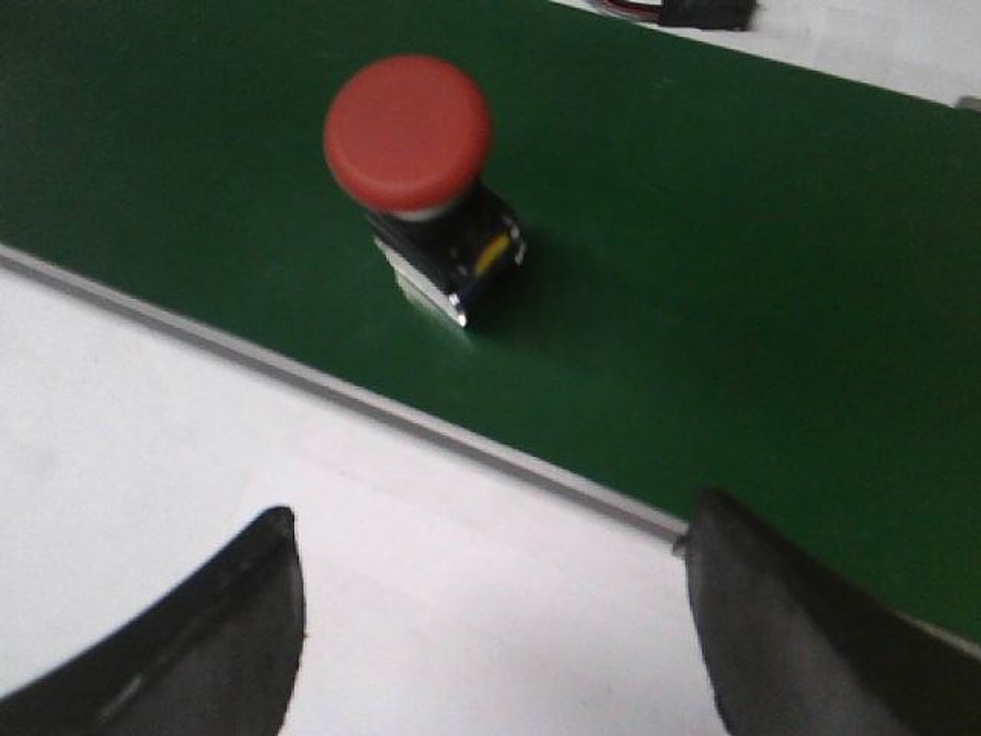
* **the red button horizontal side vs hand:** Left.
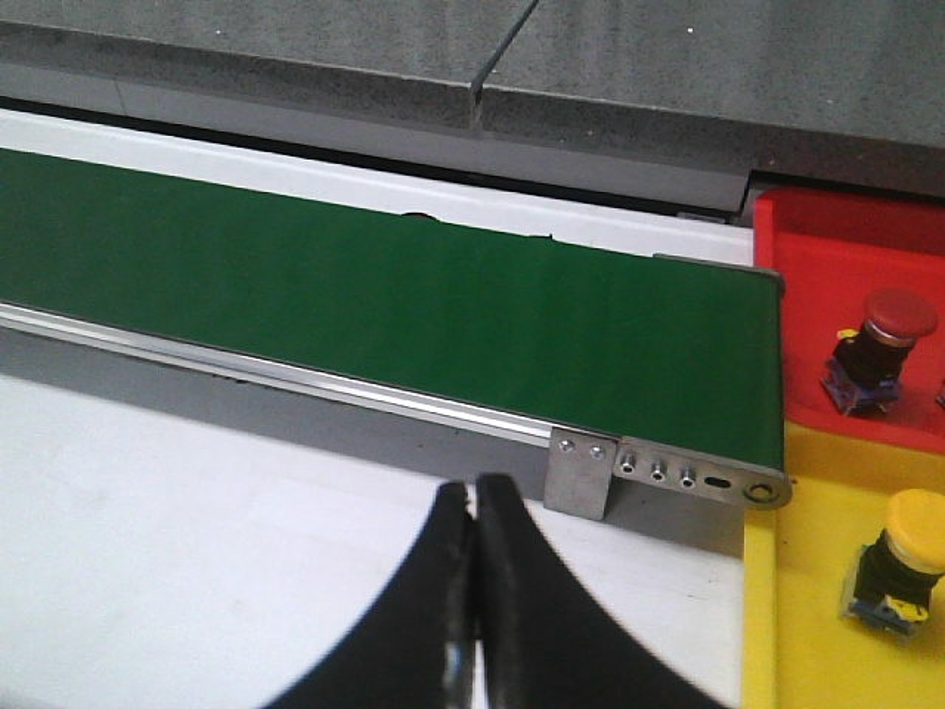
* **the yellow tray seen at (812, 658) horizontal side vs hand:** Right.
